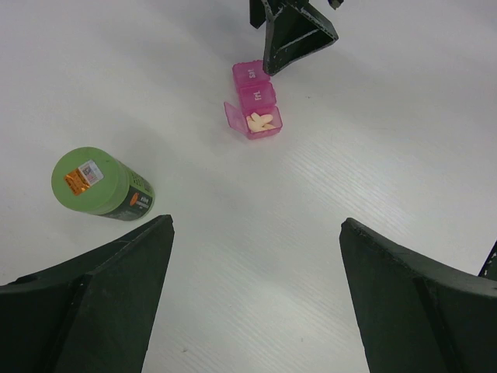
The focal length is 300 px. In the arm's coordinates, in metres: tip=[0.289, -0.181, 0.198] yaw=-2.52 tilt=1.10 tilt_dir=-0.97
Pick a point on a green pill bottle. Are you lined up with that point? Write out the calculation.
Green pill bottle: at (92, 183)
Spot straight below the gripper: (251, 243)
Offset right in the image ≈ -0.118 m
Offset up in the image ≈ 0.038 m
Image right, in the arm's axes = (cos(yaw), sin(yaw)) = (cos(-2.52), sin(-2.52)) = (-0.813, -0.582)
Image up, in the arm's axes = (-sin(yaw), cos(yaw)) = (0.582, -0.813)
Move = offset right × image right + offset up × image up = -0.118 × (-0.813, -0.582) + 0.038 × (0.582, -0.813) = (0.118, 0.038) m
New position = tip + move = (0.289, -0.181) + (0.118, 0.038) = (0.407, -0.143) m
Distance to move = √(0.118² + 0.038²) = 0.124 m
Lined up (within 0.02 m)? 0.124 ≥ 0.02, so no
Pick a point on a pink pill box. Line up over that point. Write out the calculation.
Pink pill box: at (254, 88)
Spot straight below the gripper: (251, 243)
Offset right in the image ≈ 0.003 m
Offset up in the image ≈ 0.165 m
Image right, in the arm's axes = (cos(yaw), sin(yaw)) = (cos(-2.52), sin(-2.52)) = (-0.813, -0.582)
Image up, in the arm's axes = (-sin(yaw), cos(yaw)) = (0.582, -0.813)
Move = offset right × image right + offset up × image up = 0.003 × (-0.813, -0.582) + 0.165 × (0.582, -0.813) = (0.094, -0.136) m
New position = tip + move = (0.289, -0.181) + (0.094, -0.136) = (0.383, -0.317) m
Distance to move = √(0.094² + (-0.136)²) = 0.165 m
Lined up before the move (within 0.02 m)? 0.165 ≥ 0.02, so no
